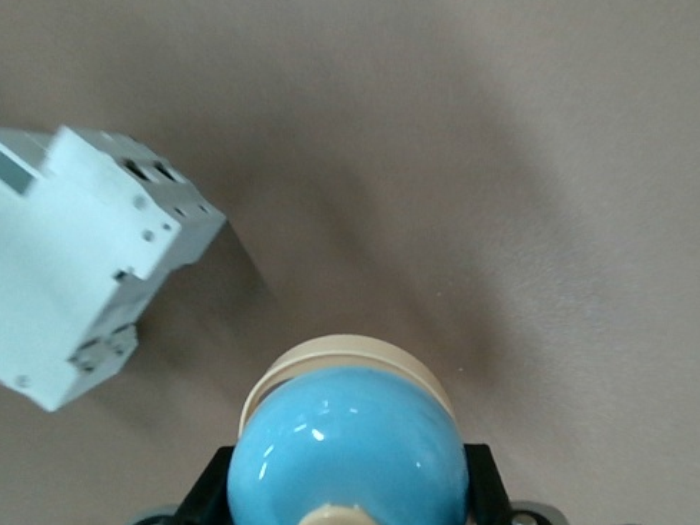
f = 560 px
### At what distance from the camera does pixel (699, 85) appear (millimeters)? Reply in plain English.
Pixel (699, 85) is at a depth of 162 millimeters.

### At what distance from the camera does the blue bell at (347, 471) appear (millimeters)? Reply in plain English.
The blue bell at (347, 471) is at a depth of 117 millimeters.

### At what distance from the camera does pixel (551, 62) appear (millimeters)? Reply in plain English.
Pixel (551, 62) is at a depth of 168 millimeters.

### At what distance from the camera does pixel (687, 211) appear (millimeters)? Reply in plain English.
Pixel (687, 211) is at a depth of 168 millimeters.

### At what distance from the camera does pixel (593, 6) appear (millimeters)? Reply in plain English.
Pixel (593, 6) is at a depth of 163 millimeters.

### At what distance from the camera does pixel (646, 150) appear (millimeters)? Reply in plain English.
Pixel (646, 150) is at a depth of 167 millimeters.

